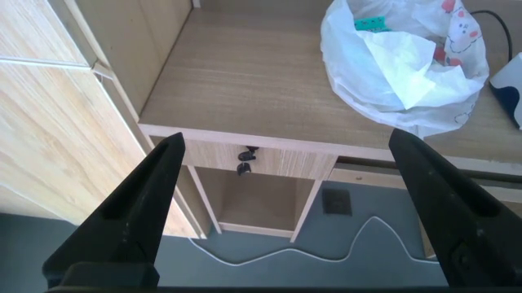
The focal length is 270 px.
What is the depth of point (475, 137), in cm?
41.3
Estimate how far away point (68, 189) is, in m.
0.64
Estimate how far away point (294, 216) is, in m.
0.91
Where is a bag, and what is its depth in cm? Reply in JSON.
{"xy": [409, 72], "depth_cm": 35.3}
